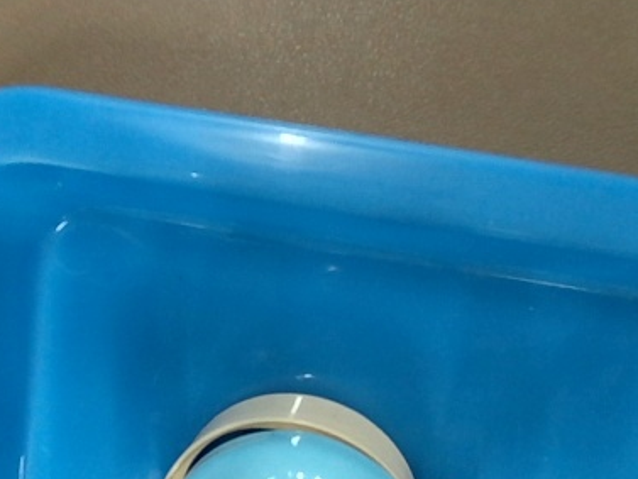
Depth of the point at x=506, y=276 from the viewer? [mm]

145

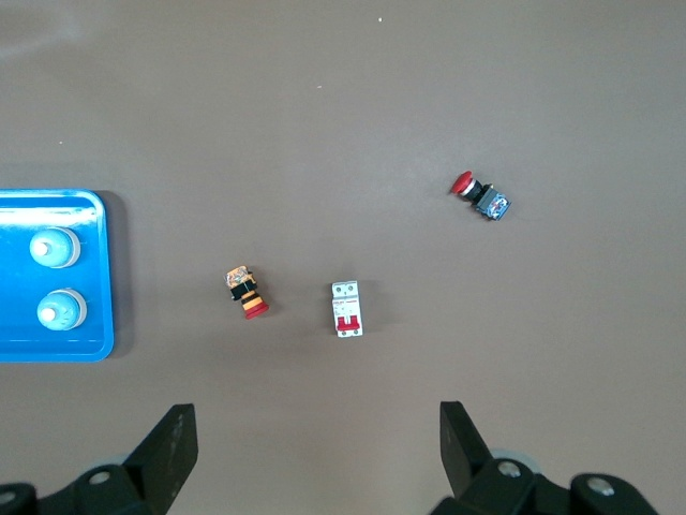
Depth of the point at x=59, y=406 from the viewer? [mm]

674

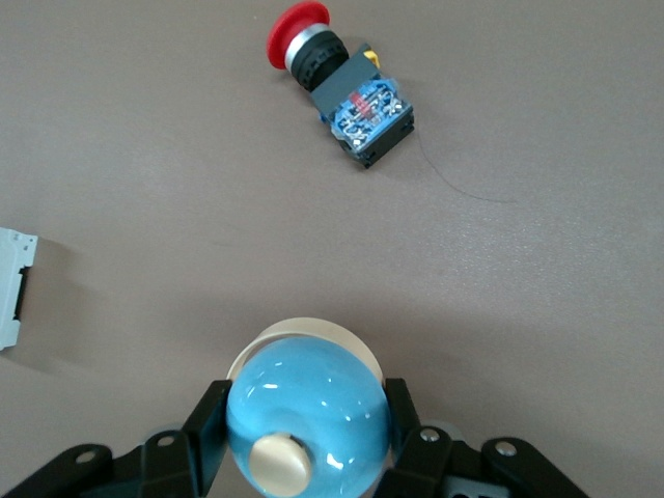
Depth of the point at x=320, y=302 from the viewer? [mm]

209

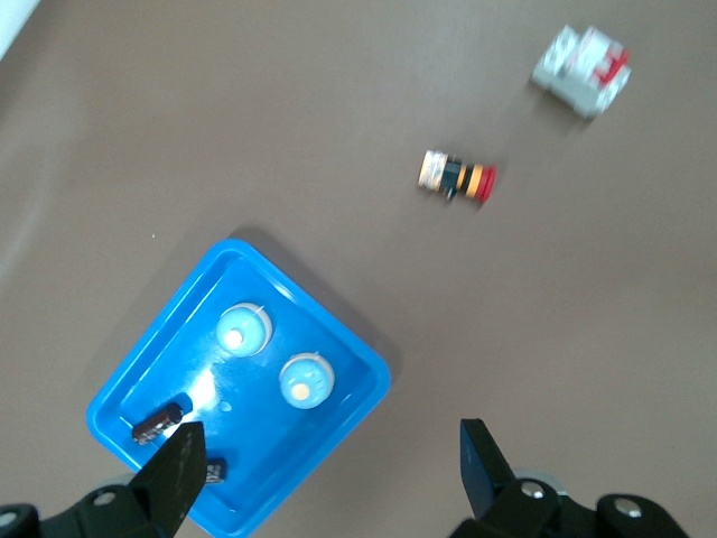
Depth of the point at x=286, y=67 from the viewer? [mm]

478

